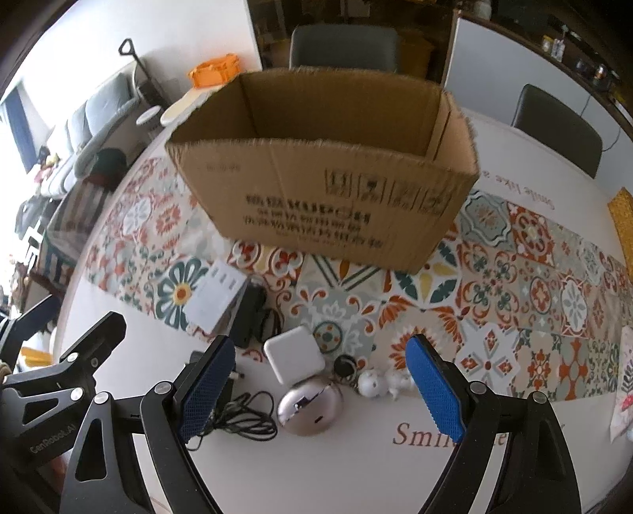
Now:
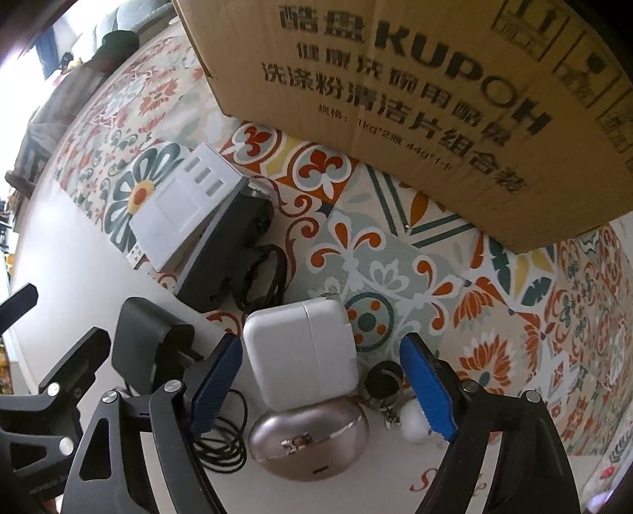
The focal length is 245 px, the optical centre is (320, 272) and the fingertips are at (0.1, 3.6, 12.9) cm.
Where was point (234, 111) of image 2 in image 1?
[229, 235]
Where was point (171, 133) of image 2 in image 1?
[190, 250]
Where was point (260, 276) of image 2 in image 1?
[266, 326]
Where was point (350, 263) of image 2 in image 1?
[311, 309]
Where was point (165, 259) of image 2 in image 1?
[213, 327]
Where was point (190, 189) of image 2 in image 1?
[218, 287]
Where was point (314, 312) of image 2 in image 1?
[294, 332]
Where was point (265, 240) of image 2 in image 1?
[266, 306]
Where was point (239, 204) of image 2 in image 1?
[248, 292]
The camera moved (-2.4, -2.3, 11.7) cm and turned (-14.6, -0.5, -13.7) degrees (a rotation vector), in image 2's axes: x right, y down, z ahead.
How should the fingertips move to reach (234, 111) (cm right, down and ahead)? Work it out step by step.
In image 1: (229, 235)
Lens distortion: too large to triangulate
Depth by eye ≈ 13.4 cm
Right of the camera ≈ -5.9 cm
Down from the camera ≈ -11.1 cm
Offset = (right, down, depth) - fingertips = (-5.9, -11.1, 13.4) - (0.1, 3.6, 12.9) = (-6.0, -14.7, 0.5) cm
Between the fingers? no
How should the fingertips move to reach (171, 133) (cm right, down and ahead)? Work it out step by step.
In image 1: (190, 250)
Lens distortion: too large to triangulate
Depth by eye ≈ 15.1 cm
Right of the camera ≈ -12.3 cm
Down from the camera ≈ -11.5 cm
Offset = (right, down, depth) - fingertips = (-12.3, -11.5, 15.1) - (0.1, 3.6, 12.9) = (-12.4, -15.1, 2.2) cm
Between the fingers? no
